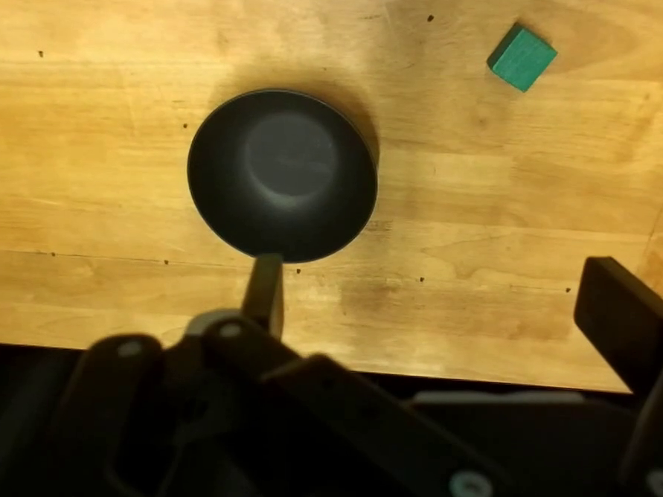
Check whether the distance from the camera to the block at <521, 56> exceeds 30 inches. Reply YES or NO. NO
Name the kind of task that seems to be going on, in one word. Manipulation
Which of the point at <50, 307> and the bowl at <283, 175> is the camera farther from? the point at <50, 307>
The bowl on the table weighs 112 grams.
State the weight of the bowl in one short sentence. The bowl weighs 112 grams.
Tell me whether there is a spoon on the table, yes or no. No, there isn't one.
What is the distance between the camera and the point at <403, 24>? 18.4 inches
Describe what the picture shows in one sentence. A dark round bowl and a small green block sit on a light wooden table, with dark gripper parts in the foreground.
